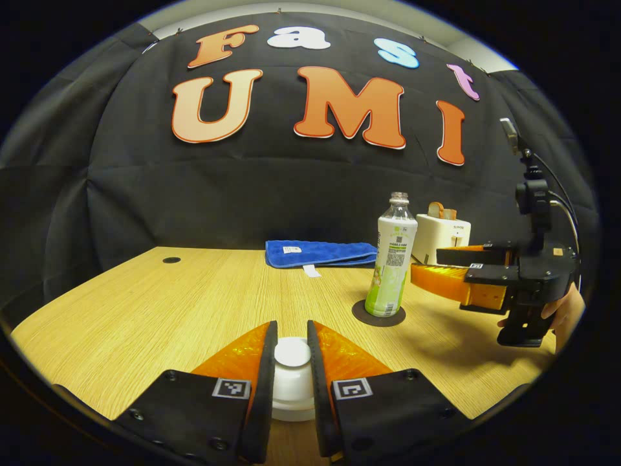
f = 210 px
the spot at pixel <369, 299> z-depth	33.4 cm.
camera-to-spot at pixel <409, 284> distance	45.0 cm.
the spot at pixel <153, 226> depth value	57.5 cm.
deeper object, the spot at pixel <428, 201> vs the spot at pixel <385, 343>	The spot at pixel <428, 201>.
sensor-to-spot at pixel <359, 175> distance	60.5 cm.
